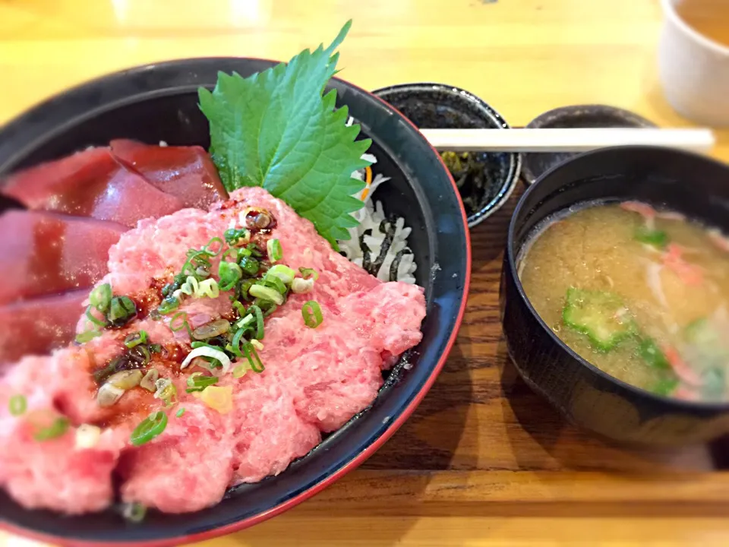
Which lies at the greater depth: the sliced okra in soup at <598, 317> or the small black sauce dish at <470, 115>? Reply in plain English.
From the camera's viewpoint, the farther of the sliced okra in soup at <598, 317> and the small black sauce dish at <470, 115> is the small black sauce dish.

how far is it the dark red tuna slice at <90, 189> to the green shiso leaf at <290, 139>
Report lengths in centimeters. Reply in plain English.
The vector from the dark red tuna slice at <90, 189> to the green shiso leaf at <290, 139> has a length of 8 centimeters.

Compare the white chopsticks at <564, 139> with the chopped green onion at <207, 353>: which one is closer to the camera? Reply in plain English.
For the white chopsticks at <564, 139> versus the chopped green onion at <207, 353>, closer to the camera is the chopped green onion.

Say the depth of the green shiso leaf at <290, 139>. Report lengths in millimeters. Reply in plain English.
In camera coordinates, the green shiso leaf at <290, 139> has a depth of 293 millimeters.

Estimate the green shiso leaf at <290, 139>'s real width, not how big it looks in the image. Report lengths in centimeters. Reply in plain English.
In reality, the green shiso leaf at <290, 139> is 8 centimeters wide.

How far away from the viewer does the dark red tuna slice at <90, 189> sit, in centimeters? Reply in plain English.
Looking through the camera, the dark red tuna slice at <90, 189> is about 29 centimeters away.

